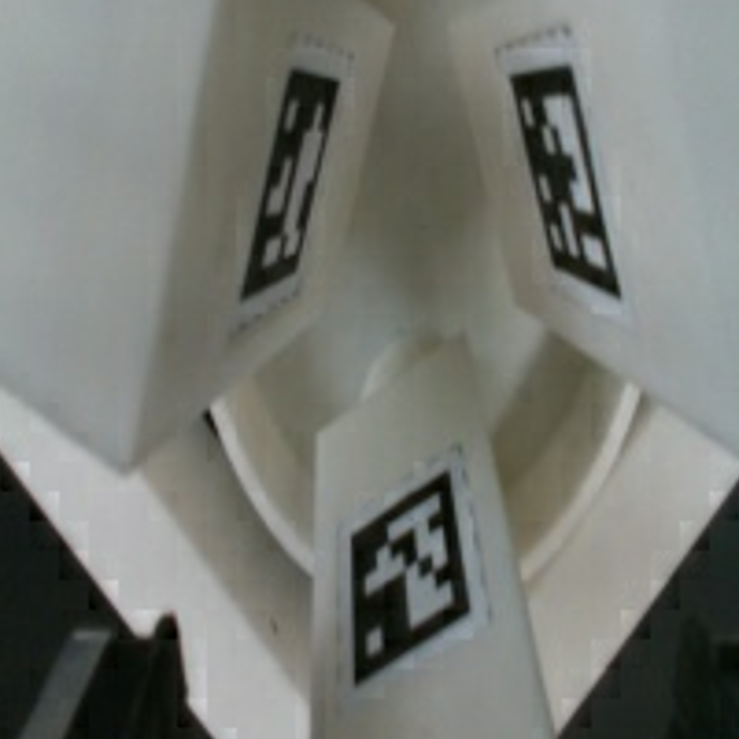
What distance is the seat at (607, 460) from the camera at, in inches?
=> 5.1 in
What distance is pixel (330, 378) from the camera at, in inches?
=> 6.0 in
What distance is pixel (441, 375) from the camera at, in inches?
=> 4.8 in
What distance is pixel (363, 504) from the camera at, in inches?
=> 4.5 in
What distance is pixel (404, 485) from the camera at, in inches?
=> 4.4 in
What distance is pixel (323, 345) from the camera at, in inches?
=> 5.9 in
